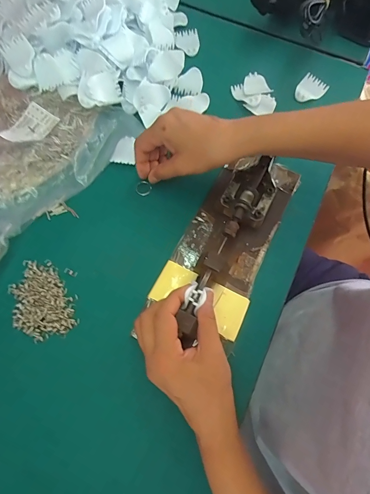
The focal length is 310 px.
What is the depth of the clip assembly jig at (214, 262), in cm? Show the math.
Opposite edges: (261, 156), (183, 347)
Real size ≈ 24.0 cm
Size in the image = √((261 - 183)² + (347 - 156)²) = 206 px
Depth = focal length · real size / size in the image = 310 · 24.0 / 206 = 36.1 cm
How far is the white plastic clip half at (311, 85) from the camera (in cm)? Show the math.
Opposite edges: (316, 76), (298, 102)
Real size ≈ 4.7 cm
Size in the image = √((316 - 298)² + (102 - 76)²) = 32 px
Depth = focal length · real size / size in the image = 310 · 4.7 / 32 = 45.5 cm
